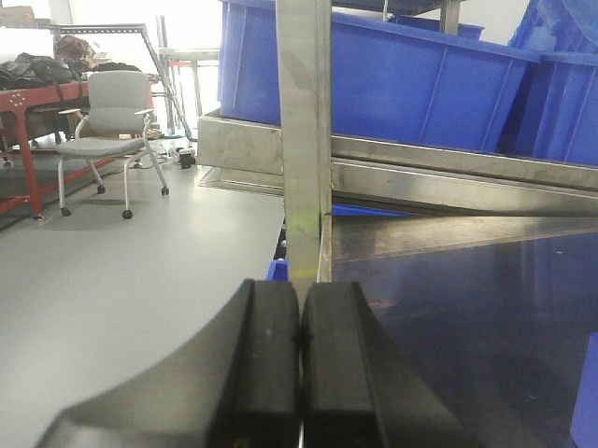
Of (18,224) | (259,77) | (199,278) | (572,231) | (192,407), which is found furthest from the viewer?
(18,224)

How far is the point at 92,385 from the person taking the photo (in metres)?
1.342

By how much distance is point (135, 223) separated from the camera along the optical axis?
244.8cm

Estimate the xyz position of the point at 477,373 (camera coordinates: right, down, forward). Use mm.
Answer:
(134, 119, 324)

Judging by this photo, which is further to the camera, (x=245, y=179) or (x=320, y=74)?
(x=245, y=179)

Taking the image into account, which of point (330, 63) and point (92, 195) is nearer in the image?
point (330, 63)

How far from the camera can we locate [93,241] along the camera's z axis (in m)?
2.257

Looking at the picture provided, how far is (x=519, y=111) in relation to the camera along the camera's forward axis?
72.9 cm

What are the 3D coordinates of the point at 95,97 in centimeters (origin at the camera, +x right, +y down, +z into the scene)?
(-110.2, -61.7, 269.9)

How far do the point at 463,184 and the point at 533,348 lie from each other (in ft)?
0.994

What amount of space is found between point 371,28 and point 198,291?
136.3cm

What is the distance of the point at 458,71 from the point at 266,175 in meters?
0.320

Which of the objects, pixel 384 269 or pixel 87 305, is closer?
pixel 384 269

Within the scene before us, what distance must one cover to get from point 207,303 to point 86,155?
1.237 m

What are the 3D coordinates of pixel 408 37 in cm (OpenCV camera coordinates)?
(17.3, -23.5, 65.4)

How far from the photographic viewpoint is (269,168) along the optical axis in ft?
2.158

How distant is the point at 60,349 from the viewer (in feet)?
4.879

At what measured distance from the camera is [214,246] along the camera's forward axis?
7.055 feet

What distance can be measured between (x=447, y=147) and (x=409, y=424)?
651 millimetres

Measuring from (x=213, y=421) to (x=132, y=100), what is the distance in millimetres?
2863

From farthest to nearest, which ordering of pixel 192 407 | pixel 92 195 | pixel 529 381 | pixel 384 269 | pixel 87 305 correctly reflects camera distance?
pixel 92 195
pixel 87 305
pixel 384 269
pixel 529 381
pixel 192 407

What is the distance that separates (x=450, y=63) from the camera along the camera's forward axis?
2.214ft

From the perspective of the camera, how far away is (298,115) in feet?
1.926
